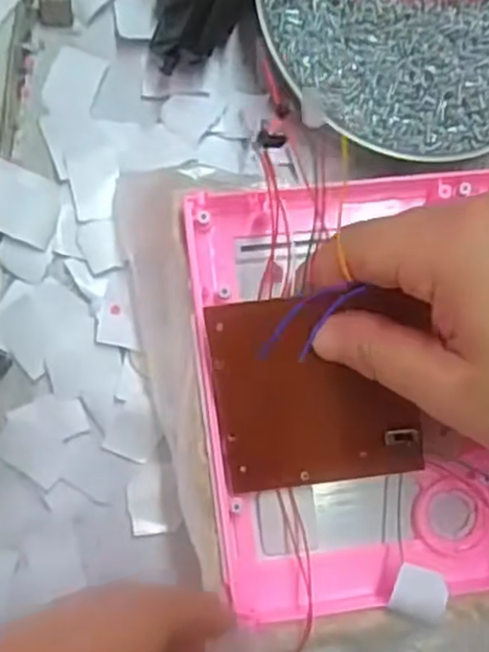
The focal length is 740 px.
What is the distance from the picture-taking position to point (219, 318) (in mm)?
265

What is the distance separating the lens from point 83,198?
321mm

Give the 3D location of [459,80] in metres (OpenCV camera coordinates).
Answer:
(0.092, -0.102, 0.323)

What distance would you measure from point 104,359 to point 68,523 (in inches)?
2.77

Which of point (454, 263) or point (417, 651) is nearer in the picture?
point (454, 263)

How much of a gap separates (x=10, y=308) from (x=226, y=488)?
0.388 feet

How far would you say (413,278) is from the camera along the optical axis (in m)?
0.216

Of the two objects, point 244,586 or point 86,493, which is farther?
point 86,493

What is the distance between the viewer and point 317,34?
328 millimetres

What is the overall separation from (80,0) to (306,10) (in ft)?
0.308

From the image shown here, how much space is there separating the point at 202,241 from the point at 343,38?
114mm

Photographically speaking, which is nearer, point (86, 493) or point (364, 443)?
point (364, 443)

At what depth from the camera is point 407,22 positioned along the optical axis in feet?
1.084

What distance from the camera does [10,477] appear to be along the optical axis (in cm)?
30.7

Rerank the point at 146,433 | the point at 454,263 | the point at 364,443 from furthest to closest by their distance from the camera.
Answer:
the point at 146,433, the point at 364,443, the point at 454,263

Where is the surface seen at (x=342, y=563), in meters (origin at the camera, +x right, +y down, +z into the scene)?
(0.040, 0.096, 0.284)

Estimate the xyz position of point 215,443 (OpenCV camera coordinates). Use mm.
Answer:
(-11, 45, 274)

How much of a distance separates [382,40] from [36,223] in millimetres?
165

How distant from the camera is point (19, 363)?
314 millimetres

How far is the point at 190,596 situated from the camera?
22.5 centimetres

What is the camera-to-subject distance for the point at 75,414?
0.309 m

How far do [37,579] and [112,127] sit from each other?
19.1 centimetres

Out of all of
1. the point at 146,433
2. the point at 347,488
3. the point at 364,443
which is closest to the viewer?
the point at 364,443
